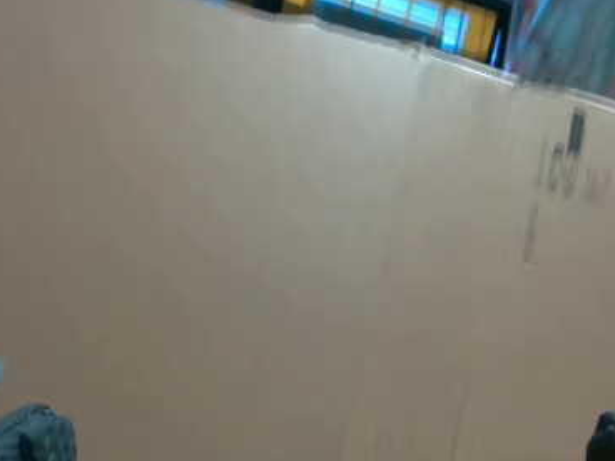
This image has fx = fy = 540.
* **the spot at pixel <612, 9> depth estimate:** 141.7cm.
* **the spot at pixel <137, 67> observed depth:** 68.3cm.
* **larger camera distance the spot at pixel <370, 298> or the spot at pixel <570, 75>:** The spot at pixel <570, 75>.
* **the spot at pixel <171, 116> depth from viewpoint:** 67.9cm.
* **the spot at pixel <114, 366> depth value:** 62.9cm.
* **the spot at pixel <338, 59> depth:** 71.7cm.
